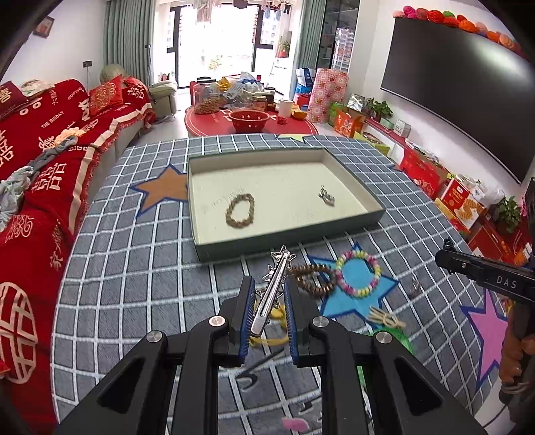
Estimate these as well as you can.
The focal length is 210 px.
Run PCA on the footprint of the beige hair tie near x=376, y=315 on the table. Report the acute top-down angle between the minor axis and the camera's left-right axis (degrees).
65
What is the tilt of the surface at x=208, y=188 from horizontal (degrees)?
1
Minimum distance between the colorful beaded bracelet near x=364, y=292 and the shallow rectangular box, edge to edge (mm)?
31
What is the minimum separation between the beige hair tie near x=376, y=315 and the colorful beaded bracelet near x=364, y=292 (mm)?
15
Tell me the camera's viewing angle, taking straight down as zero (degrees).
47
